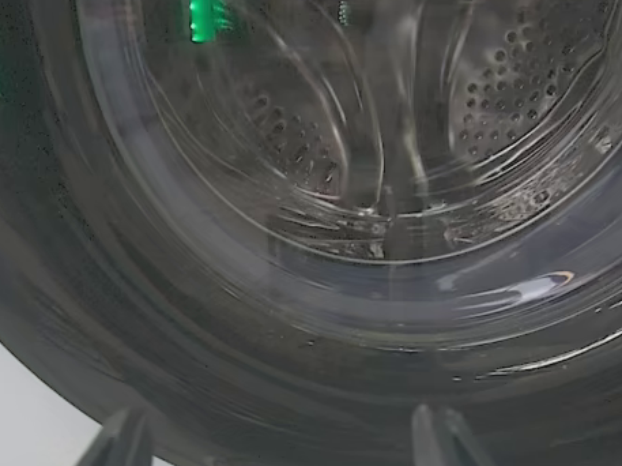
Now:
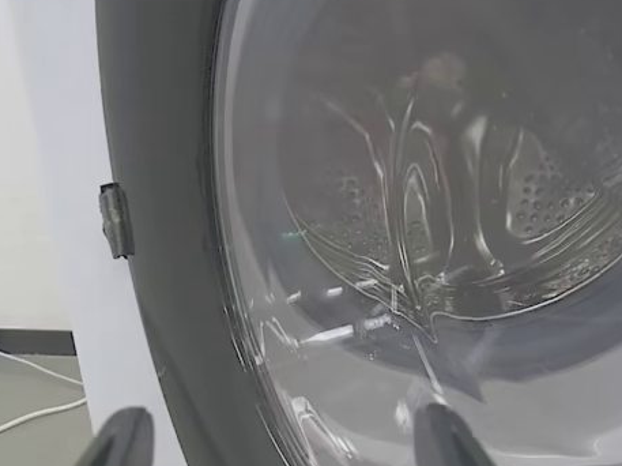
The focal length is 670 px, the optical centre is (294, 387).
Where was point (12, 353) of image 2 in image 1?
out of view
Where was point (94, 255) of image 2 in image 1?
out of view
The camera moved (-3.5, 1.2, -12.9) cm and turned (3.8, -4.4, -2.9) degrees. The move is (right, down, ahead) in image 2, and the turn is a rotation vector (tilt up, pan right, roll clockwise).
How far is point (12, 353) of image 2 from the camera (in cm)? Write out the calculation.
Same point in image 1: out of view, so can't triangulate
Estimated depth ≈ 123.1 cm
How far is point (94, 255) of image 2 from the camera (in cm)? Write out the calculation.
Same point in image 1: out of view, so can't triangulate
Estimated depth ≈ 46.4 cm
